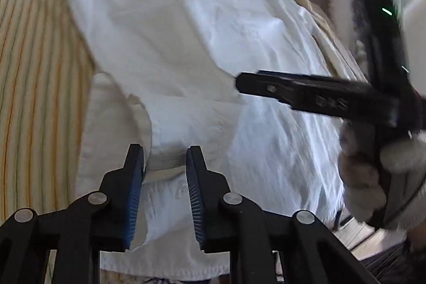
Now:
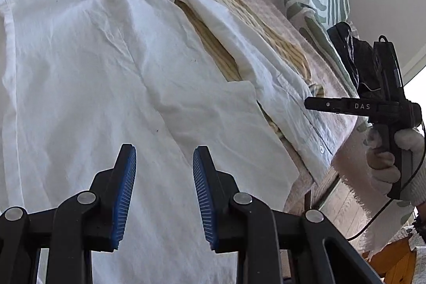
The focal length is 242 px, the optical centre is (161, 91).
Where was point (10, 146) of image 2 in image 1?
hidden
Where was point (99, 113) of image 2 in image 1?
hidden
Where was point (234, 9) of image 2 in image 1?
[333, 49]
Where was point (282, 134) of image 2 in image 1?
hidden
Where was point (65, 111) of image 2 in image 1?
hidden
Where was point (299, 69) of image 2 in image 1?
hidden
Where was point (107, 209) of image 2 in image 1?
on the gripper
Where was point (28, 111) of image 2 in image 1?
hidden
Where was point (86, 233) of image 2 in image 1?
on the gripper
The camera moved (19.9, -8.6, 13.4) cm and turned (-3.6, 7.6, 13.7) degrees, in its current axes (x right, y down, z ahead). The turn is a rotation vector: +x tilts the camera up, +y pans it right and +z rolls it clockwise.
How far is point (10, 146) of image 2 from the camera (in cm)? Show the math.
Same point in image 1: hidden, so can't triangulate
Depth by eye ≈ 14.8 cm
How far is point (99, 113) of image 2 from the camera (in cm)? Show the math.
Same point in image 1: hidden, so can't triangulate
Depth by eye ≈ 19.0 cm
